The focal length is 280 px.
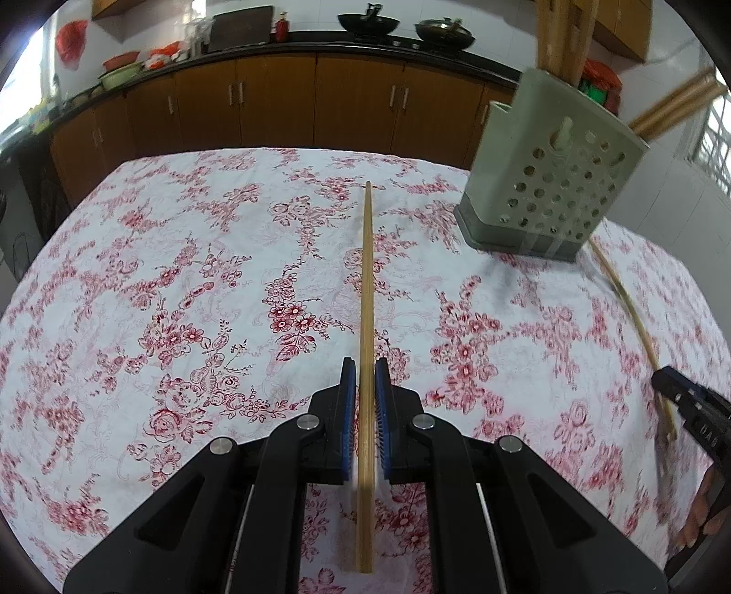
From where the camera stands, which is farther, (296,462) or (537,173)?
(537,173)

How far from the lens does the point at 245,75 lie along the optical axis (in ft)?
2.968

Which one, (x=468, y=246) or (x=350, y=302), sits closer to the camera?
(x=350, y=302)

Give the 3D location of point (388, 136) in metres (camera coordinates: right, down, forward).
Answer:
(0.114, -0.759, 1.185)

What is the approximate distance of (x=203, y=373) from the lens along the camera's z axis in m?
0.119

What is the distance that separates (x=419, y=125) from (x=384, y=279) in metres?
1.265

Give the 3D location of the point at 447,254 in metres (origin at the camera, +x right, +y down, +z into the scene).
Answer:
(0.060, -0.031, 0.196)

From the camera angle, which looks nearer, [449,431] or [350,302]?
[449,431]

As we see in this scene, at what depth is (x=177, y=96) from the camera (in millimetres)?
911

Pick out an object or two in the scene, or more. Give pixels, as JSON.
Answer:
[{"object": "long pale wooden chopstick", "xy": [366, 273]}, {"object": "dark counter", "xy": [293, 48]}]

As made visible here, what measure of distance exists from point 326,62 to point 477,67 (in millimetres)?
683

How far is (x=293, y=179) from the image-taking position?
0.781ft

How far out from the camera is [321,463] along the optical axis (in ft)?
0.214

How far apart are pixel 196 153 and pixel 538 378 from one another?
1.345 ft

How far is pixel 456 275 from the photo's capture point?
0.183m

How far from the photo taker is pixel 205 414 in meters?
0.107

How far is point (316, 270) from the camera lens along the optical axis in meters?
0.170

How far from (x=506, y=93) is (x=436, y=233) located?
131.6 cm
